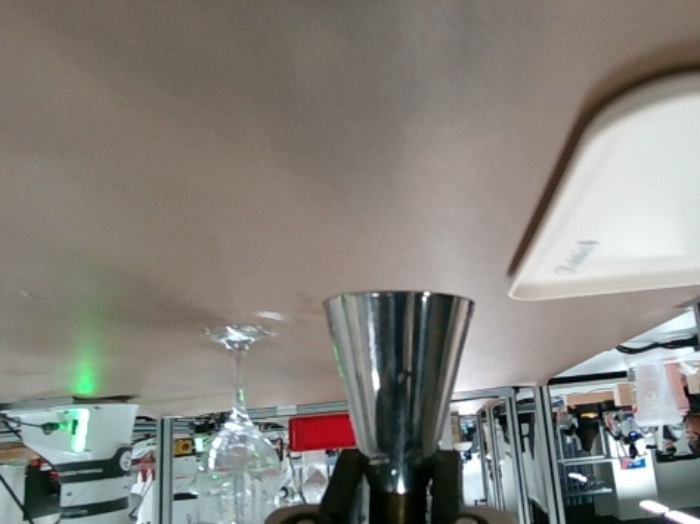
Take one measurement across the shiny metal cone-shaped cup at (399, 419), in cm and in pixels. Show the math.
Actual span ≈ 4.8 cm
Edge pixels: (399, 292), (399, 493)
Span in the image = 493 − 292 = 201 px
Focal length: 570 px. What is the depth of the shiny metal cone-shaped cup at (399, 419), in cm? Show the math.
Distance from the camera = focal length × actual span / span in the image = 570 × 4.8 / 201 = 13.6 cm
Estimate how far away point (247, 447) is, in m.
0.557
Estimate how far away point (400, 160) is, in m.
0.247
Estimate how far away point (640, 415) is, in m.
1.495
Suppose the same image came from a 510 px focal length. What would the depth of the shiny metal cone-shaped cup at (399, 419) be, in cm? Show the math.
Distance from the camera = focal length × actual span / span in the image = 510 × 4.8 / 201 = 12.2 cm
